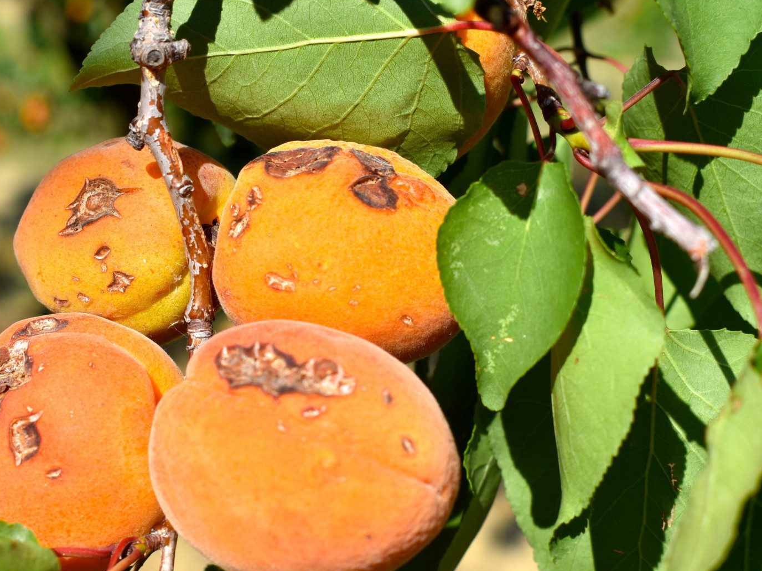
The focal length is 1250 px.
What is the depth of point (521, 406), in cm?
21.9
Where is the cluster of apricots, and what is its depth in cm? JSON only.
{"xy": [250, 399], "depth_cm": 19.3}
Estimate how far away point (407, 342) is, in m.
0.215
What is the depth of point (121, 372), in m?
0.214
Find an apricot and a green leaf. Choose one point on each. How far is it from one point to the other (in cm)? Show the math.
Apricot: at (303, 456), depth ≈ 18.7 cm
Green leaf: at (628, 489), depth ≈ 21.7 cm
Difference across the image ≈ 5.7 cm
Depth difference = 21.7 - 18.7 = 3.0 cm
Distance = √(difference across the image² + depth difference²) = √(5.7² + 3.0²) = 6.4 cm
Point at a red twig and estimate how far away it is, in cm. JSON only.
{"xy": [729, 252], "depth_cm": 18.6}
